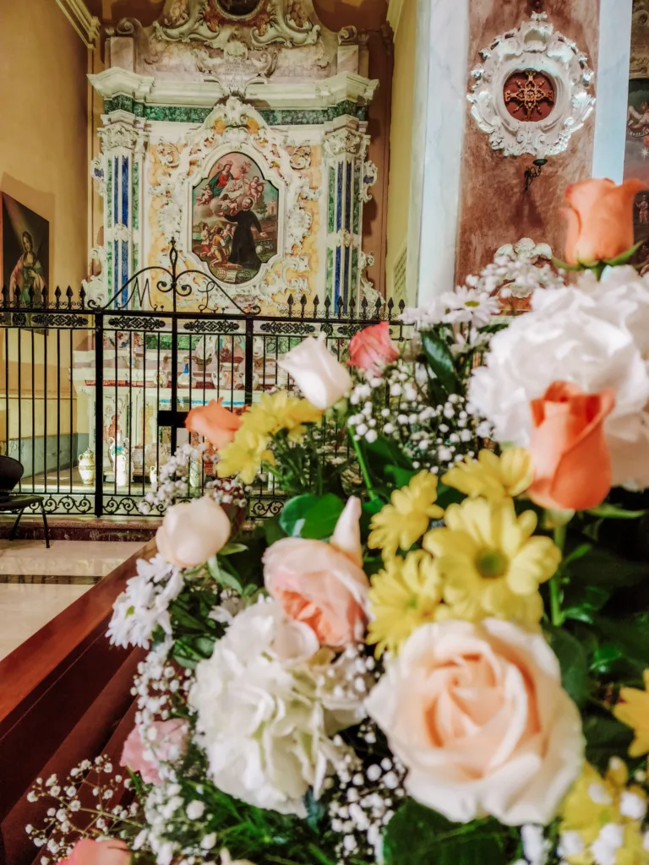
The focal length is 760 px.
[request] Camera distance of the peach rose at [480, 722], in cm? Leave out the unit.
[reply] 31.5
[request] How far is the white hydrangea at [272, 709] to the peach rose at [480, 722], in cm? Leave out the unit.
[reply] 8.9
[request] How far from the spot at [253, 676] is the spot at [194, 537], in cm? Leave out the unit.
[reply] 6.6
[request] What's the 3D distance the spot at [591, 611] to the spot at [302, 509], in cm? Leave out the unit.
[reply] 13.6
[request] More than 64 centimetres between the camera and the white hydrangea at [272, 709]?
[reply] No.
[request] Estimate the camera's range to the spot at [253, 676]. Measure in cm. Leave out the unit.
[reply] 33.1
